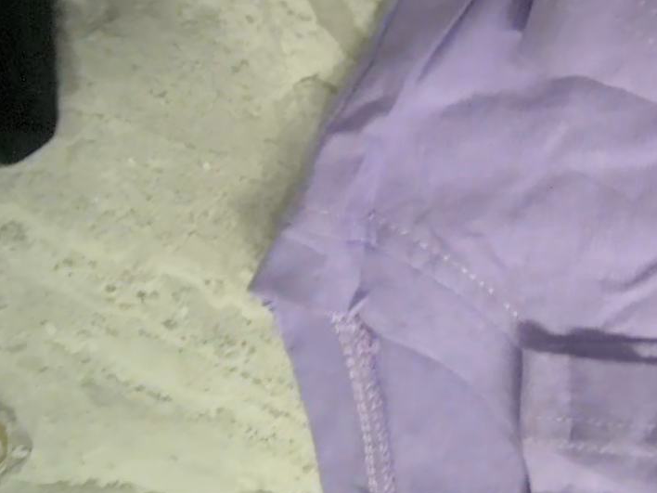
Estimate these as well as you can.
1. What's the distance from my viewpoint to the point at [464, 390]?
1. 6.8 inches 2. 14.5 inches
1
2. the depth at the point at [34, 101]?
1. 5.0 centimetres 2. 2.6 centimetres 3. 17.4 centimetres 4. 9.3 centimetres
3
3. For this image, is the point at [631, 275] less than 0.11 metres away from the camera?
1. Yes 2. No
2
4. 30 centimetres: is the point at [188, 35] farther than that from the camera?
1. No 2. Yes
1
